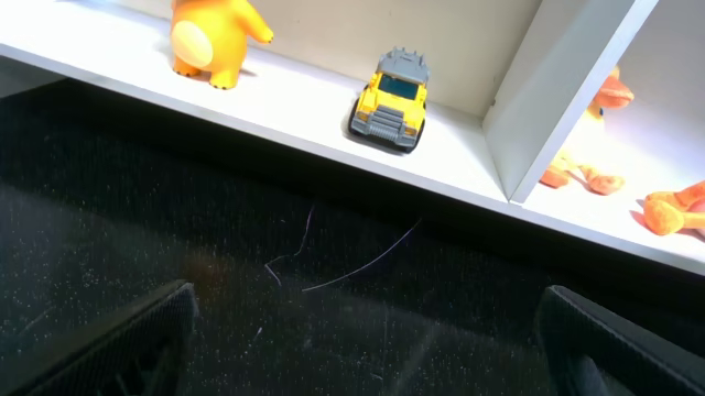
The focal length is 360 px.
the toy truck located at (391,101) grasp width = 5.4 cm
